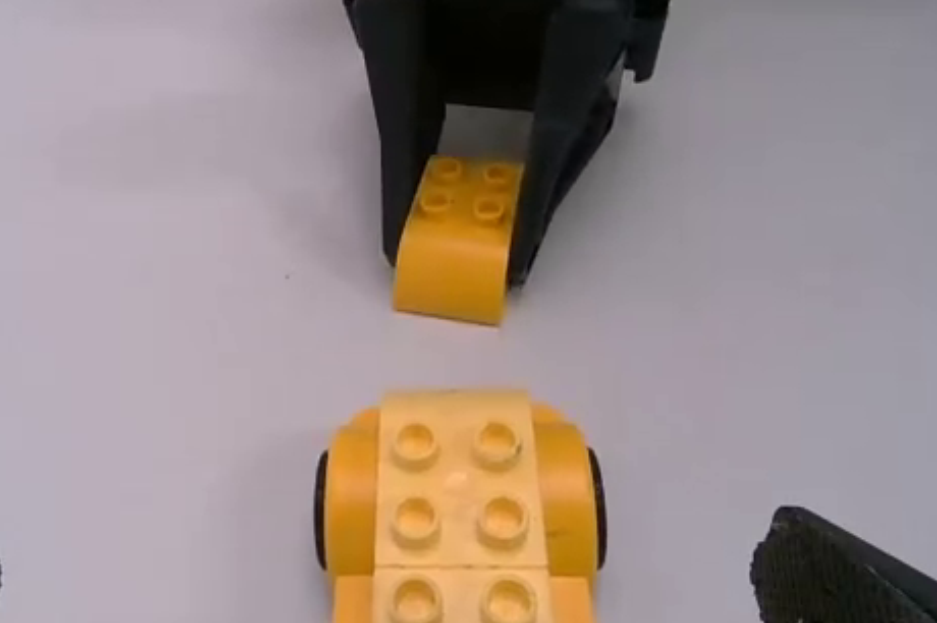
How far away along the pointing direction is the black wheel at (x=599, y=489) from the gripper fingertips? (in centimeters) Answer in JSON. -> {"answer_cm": 6.2}
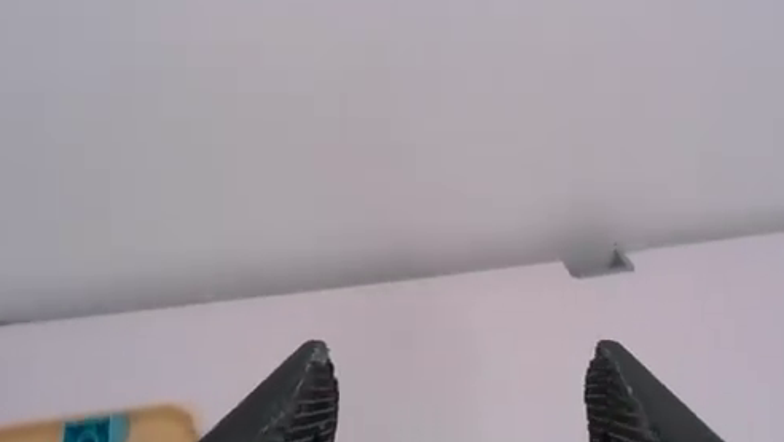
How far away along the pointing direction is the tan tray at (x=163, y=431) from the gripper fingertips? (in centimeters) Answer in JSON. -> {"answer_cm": 24.0}
